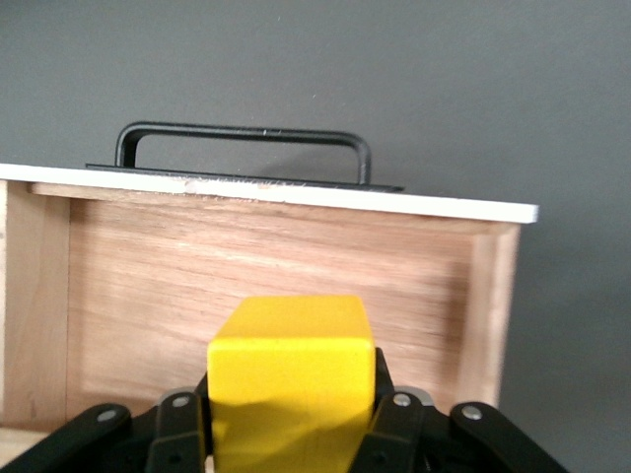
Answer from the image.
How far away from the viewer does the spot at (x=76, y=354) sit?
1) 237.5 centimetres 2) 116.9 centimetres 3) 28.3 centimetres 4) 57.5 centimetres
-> 3
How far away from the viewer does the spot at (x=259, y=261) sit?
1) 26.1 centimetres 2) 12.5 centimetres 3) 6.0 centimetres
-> 1
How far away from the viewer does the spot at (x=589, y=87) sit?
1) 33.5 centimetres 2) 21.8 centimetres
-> 1
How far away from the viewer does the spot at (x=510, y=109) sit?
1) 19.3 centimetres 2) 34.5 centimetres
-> 2
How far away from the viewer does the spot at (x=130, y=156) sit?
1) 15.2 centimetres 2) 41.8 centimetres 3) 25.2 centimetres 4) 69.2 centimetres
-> 3
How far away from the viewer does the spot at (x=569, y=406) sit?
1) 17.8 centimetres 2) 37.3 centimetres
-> 2
